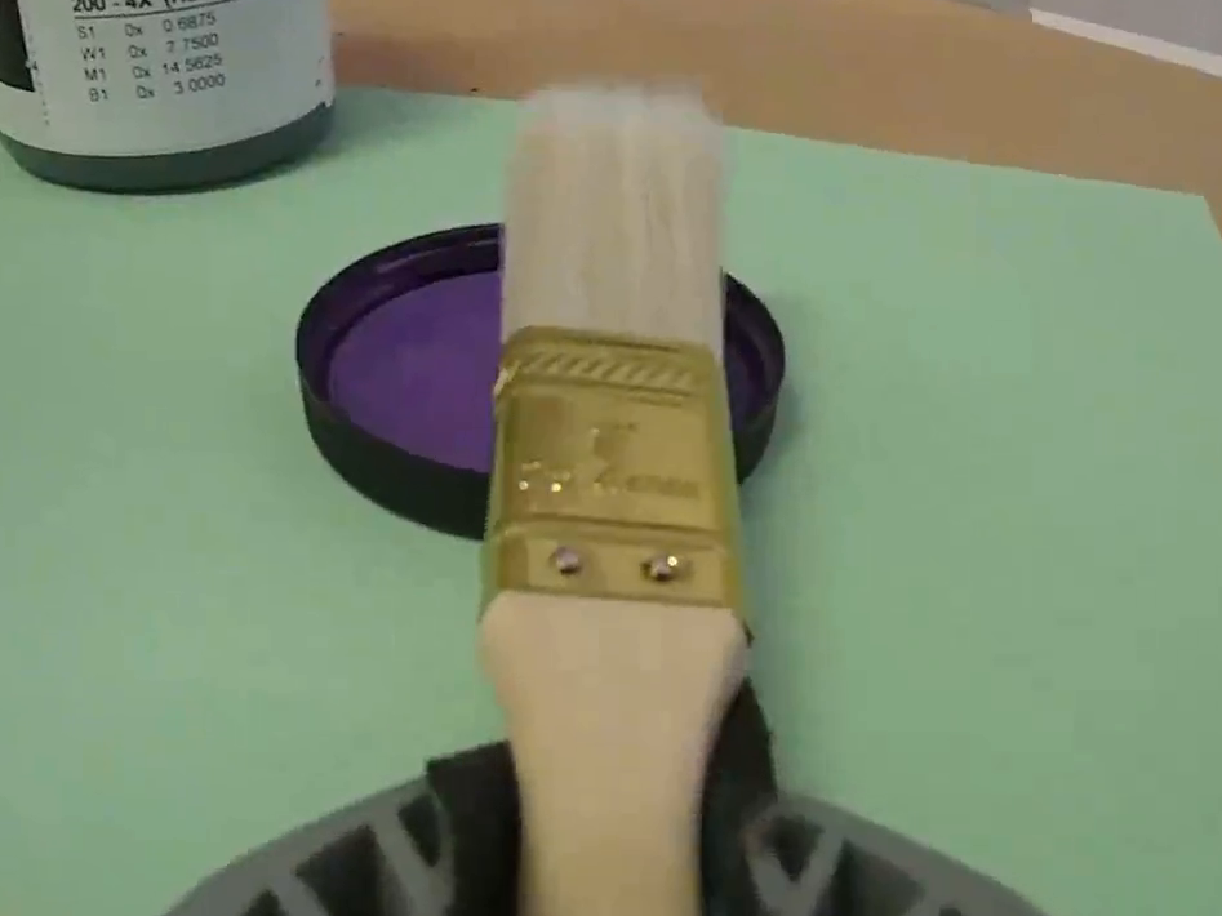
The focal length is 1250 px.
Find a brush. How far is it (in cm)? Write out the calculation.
Pixel: (613, 591)
Endpoints: (487, 674), (742, 674)
Apparent size = 742 - 487 = 255 px
True size ≈ 2.5 cm
Depth = focal length · true size / apparent size = 1250 · 2.5 / 255 = 12.3 cm
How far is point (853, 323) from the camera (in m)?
0.218
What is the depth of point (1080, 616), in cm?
15.9
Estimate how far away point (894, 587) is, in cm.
16.2
